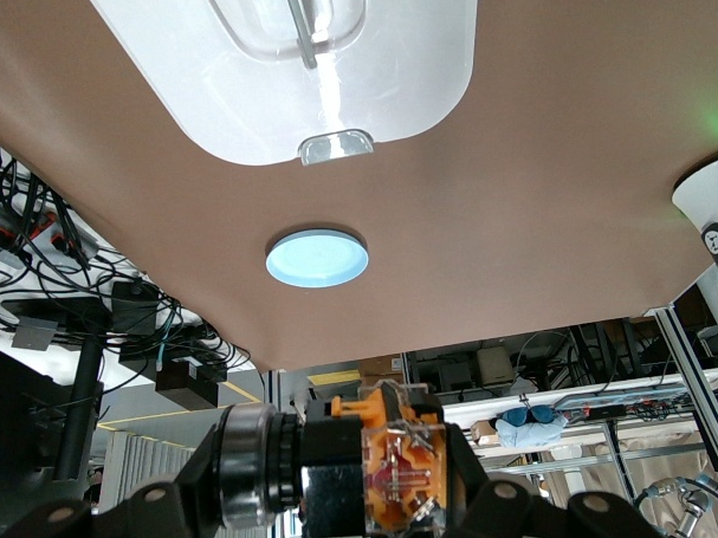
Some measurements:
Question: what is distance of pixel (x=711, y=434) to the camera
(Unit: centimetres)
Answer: 113.1 centimetres

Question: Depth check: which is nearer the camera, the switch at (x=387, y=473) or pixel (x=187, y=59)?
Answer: the switch at (x=387, y=473)

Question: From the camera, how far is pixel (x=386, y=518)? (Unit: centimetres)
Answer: 12.6 centimetres

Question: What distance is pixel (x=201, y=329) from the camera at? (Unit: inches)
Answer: 43.3 inches

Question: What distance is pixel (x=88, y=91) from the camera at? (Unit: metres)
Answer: 0.504 metres

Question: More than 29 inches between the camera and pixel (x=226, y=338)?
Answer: yep

